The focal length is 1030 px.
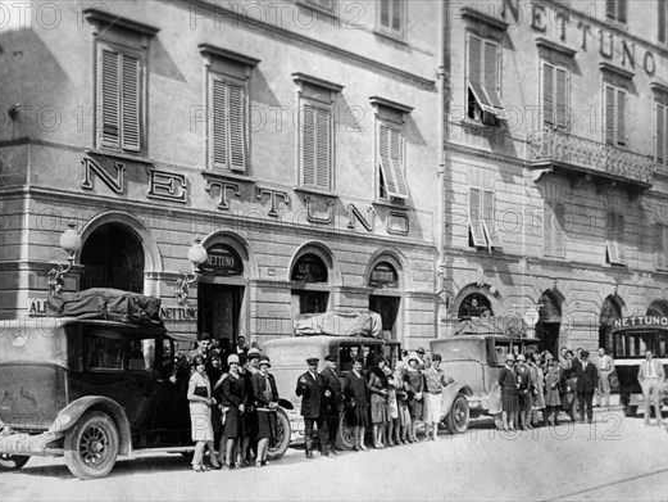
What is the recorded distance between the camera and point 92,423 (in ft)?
42.6

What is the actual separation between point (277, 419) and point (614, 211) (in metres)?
20.7

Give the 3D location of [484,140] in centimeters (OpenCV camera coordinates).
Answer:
(433, -318, 2991)

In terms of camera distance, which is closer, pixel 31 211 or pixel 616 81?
pixel 31 211

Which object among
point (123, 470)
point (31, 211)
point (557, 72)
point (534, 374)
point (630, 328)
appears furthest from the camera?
point (557, 72)

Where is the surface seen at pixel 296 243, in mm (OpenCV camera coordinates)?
(-857, -177, 23801)

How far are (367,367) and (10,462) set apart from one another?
22.2 feet

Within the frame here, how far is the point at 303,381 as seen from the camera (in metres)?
16.4

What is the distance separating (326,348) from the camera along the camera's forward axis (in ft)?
60.7

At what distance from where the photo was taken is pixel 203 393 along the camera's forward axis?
47.0ft

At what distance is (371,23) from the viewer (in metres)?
26.3

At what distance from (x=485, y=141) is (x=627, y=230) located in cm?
705

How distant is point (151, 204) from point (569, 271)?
53.5ft

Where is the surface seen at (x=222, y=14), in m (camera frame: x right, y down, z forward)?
(-2.37, -5.01, 21.90)

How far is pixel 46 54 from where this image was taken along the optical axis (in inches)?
720

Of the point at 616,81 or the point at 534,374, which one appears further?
the point at 616,81

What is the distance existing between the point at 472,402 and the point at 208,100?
8361 mm

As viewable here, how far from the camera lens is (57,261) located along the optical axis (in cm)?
1826

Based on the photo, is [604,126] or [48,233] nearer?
[48,233]

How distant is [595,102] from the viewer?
33470mm

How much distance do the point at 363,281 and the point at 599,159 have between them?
33.4 feet

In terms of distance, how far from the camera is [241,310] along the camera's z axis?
2253 centimetres

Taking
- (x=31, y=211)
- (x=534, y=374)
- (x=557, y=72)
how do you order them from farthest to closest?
(x=557, y=72) > (x=534, y=374) > (x=31, y=211)
